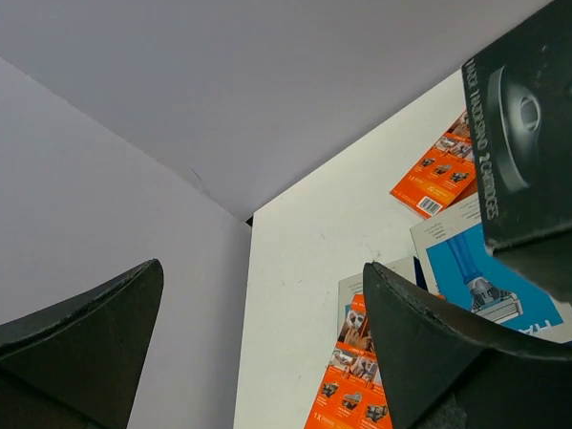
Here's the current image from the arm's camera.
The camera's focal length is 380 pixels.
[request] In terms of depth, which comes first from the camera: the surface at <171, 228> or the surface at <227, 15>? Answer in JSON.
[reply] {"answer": "surface at <227, 15>"}
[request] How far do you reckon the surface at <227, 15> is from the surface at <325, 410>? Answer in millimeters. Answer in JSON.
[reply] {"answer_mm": 557}
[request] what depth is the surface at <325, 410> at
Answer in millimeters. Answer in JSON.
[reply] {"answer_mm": 387}
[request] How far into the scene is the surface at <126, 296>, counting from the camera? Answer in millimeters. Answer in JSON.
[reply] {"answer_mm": 111}
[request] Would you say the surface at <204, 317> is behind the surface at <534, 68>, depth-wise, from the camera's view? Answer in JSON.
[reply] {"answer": true}
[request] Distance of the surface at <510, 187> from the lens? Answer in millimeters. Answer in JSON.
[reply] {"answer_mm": 131}
